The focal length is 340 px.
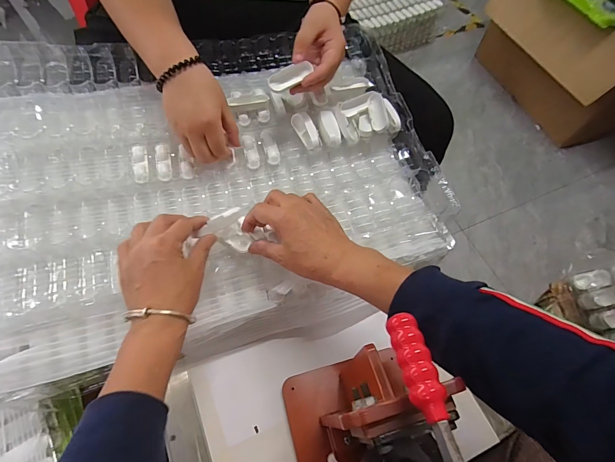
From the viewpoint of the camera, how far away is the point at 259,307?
1.334 ft

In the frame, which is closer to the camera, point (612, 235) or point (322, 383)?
point (322, 383)

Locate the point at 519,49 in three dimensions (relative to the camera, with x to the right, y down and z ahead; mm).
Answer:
(834, -712, 1322)

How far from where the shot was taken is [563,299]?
1.751 ft

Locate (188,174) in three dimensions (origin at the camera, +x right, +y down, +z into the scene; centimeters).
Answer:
(-17.1, -8.0, 48.4)

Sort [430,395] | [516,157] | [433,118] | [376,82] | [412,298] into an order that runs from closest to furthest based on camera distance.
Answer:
[430,395] < [412,298] < [376,82] < [433,118] < [516,157]

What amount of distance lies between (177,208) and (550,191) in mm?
1334

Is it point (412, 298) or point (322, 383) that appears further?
point (322, 383)

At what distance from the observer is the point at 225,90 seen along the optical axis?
54.0cm

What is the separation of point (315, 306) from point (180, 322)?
6.96 inches

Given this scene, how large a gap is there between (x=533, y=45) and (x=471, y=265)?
0.889 metres

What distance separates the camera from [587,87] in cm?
113.5

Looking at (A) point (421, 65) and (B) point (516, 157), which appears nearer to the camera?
(B) point (516, 157)

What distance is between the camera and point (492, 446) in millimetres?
426

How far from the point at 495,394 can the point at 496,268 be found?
0.959 m

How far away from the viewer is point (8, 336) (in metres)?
0.381

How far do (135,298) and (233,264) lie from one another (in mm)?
135

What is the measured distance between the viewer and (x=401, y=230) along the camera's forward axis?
47.1 centimetres

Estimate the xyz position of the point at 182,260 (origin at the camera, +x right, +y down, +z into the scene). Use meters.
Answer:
(-0.123, 0.030, 0.333)

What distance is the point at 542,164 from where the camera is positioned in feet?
4.377

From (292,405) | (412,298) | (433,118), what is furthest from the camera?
(433,118)

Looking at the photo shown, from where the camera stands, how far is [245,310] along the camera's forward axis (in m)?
0.405

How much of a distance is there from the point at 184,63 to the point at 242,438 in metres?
0.465
